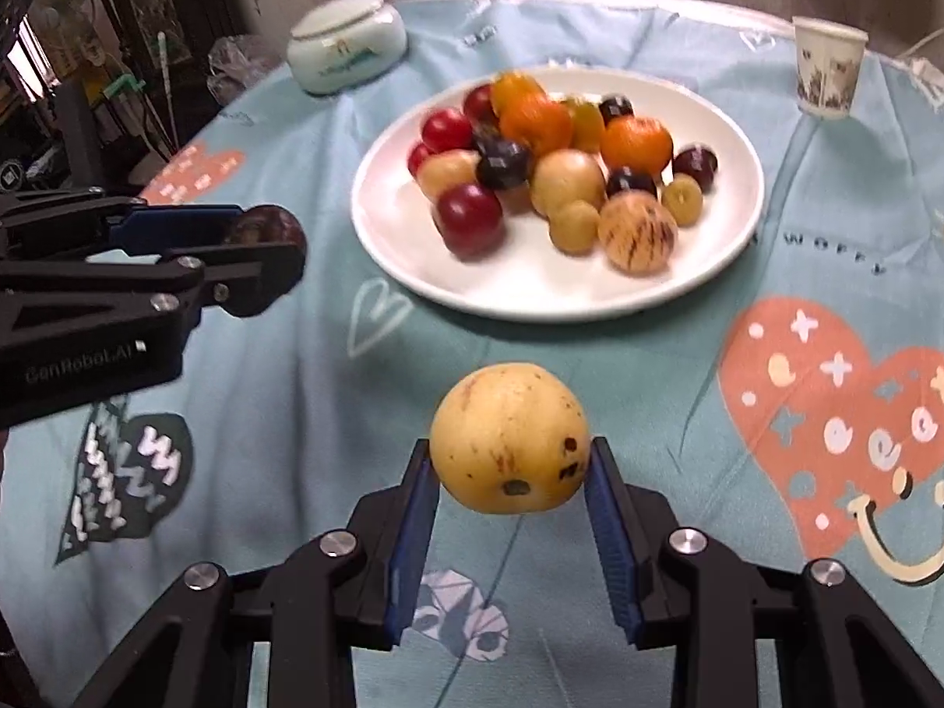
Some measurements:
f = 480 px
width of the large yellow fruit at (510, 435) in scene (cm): 3.7
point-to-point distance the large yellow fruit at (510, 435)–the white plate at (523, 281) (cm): 16.2
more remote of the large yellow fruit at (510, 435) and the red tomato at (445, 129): red tomato
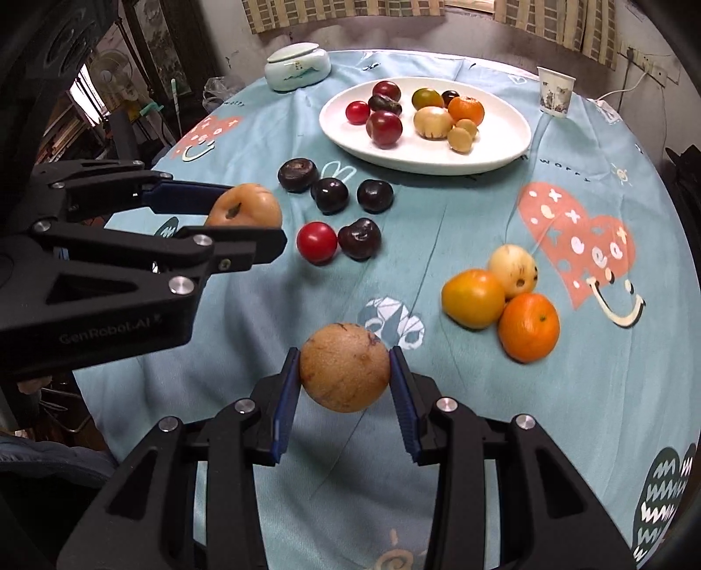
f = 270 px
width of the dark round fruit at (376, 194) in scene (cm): 3.1
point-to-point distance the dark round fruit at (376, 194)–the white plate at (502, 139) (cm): 18.8
